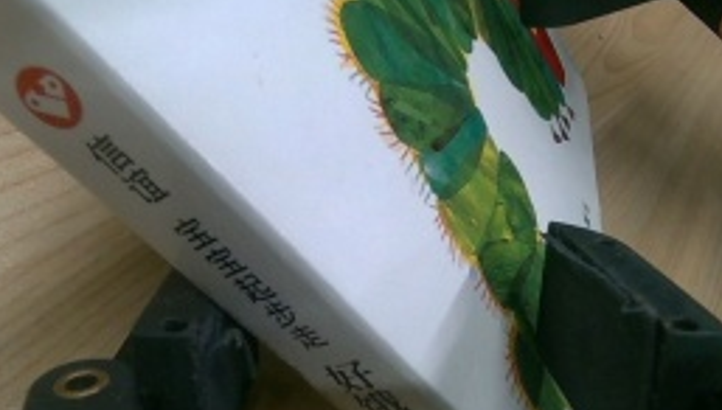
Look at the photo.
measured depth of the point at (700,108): 32.3 cm
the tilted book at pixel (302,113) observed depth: 7.3 cm
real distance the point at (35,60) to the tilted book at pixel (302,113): 2.9 cm
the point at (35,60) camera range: 5.5 cm
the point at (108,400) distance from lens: 5.8 cm
